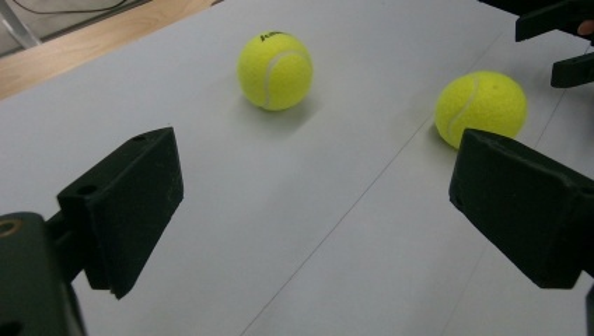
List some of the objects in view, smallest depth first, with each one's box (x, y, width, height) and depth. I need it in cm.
1. yellow tennis ball: [434, 71, 93, 77], 22.5 cm
2. yellow tennis ball: [237, 31, 77, 80], 23.9 cm

